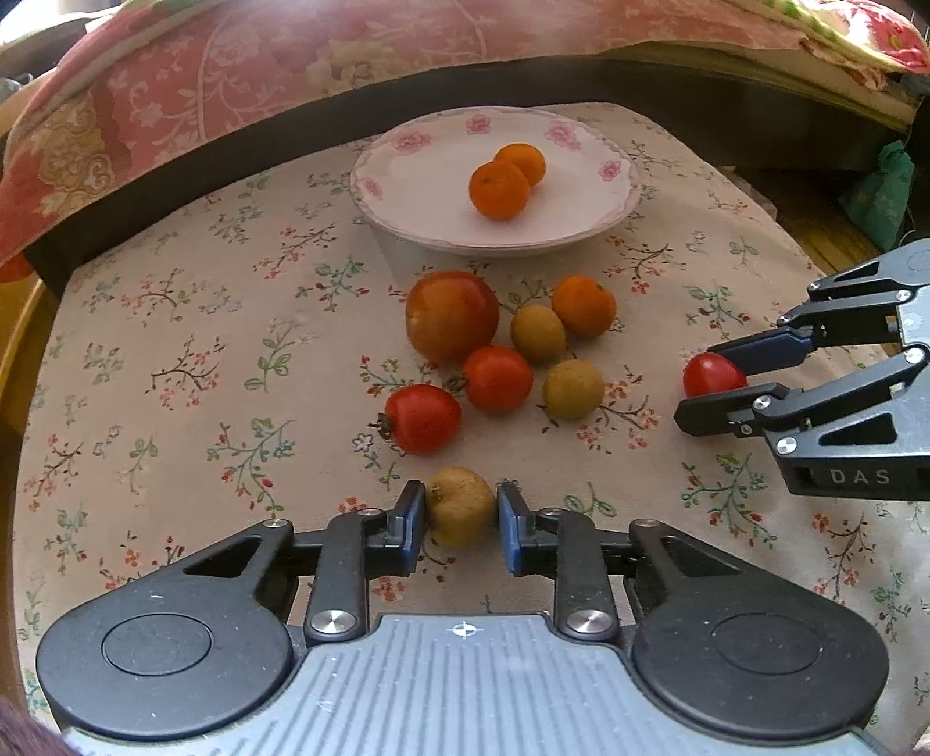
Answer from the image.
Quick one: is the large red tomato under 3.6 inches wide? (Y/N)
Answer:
Y
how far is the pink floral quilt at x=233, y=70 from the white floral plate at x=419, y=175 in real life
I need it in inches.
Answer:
7.5
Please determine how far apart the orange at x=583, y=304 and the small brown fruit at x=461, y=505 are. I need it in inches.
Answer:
4.3
